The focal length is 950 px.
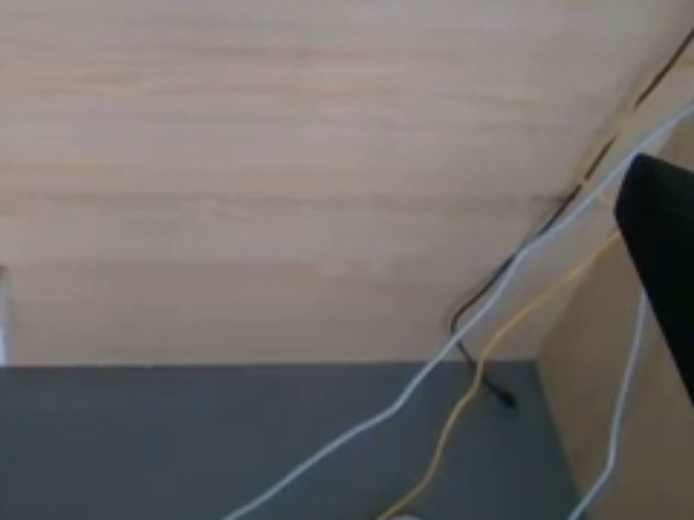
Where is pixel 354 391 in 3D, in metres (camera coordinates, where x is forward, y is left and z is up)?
(1.295, -0.004, -0.174)

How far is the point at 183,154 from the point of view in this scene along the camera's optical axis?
0.979 metres

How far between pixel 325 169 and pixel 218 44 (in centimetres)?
20.5

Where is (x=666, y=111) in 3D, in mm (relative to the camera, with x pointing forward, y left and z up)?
(1029, -314, 150)

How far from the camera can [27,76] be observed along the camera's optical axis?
2.832ft

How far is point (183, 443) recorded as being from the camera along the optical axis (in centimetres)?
119.7

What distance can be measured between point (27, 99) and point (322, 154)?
31.0 centimetres

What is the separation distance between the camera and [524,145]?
1058 millimetres

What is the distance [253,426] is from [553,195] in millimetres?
461

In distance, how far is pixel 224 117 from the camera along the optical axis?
0.951 metres

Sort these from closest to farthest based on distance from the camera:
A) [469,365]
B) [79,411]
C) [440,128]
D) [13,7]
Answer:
[13,7] < [440,128] < [79,411] < [469,365]

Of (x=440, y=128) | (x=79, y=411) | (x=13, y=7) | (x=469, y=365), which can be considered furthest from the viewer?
(x=469, y=365)

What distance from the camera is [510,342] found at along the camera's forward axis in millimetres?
1341

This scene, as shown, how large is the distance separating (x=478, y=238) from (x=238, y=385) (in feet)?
1.187

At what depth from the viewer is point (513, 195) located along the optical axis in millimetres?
1118

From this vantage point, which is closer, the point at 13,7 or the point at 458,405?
the point at 13,7

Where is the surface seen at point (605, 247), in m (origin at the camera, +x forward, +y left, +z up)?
(1.206, -0.298, 0.015)

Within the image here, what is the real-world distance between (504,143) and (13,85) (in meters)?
0.511

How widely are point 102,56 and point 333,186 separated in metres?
0.303

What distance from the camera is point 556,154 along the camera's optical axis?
3.540 ft

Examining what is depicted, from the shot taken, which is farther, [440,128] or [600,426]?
[600,426]

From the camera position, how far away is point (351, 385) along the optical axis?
129.7 centimetres
